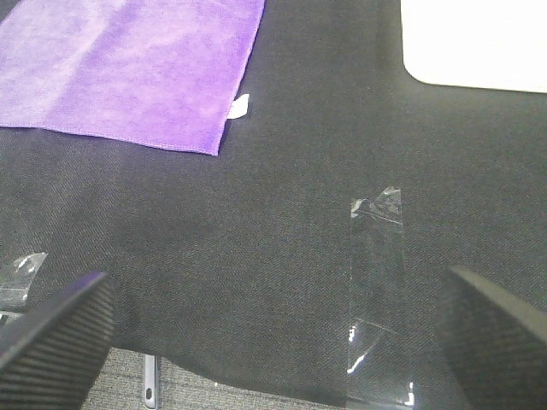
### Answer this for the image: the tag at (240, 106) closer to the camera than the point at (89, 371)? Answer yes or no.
no

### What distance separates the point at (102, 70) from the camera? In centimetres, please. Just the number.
49.9

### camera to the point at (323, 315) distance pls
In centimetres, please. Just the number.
34.7

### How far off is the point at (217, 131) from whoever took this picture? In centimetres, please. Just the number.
45.2

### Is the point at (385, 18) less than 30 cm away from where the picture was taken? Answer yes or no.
no

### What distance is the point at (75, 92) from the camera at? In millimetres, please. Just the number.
483

